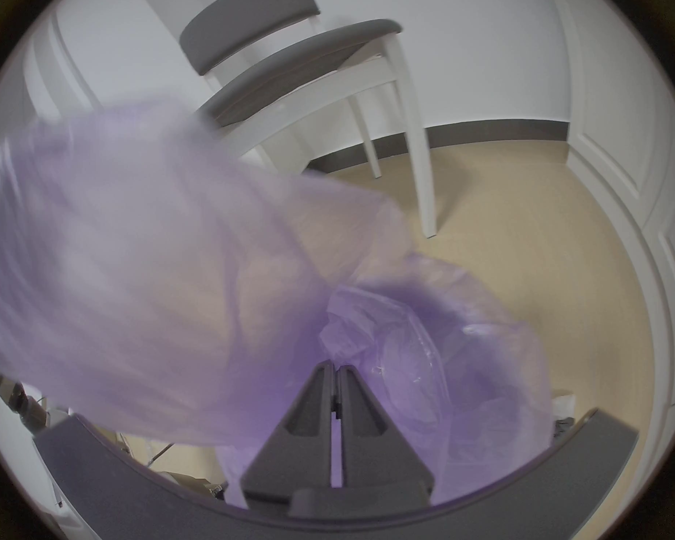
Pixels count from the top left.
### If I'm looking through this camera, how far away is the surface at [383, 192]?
24.2 inches

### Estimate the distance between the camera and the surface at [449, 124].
21.8 inches

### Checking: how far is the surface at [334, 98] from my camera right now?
7.9 inches

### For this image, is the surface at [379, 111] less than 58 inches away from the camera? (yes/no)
yes

